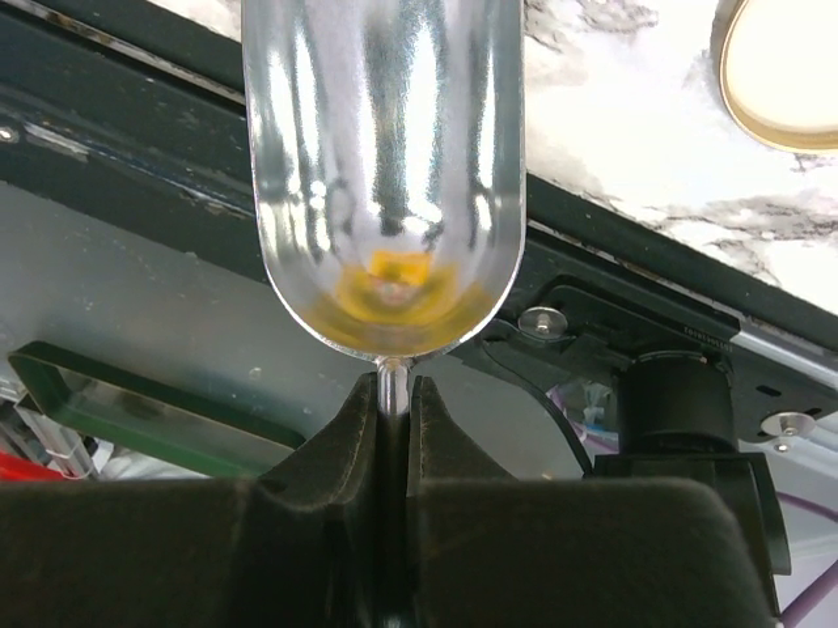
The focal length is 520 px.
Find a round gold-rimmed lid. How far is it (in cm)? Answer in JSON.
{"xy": [781, 136], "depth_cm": 20.1}
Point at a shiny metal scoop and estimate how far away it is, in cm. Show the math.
Position in the image: (385, 104)
Edge pixels: (257, 207), (523, 202)
Size in the image = sqrt((523 - 257)**2 + (207 - 202)**2) = 266 px
Physical size ~ 5.8 cm
Distance = focal length * physical size / size in the image = 520 * 5.8 / 266 = 11.3 cm
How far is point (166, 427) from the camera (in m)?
0.608
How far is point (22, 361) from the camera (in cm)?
51.2
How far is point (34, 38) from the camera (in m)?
0.250
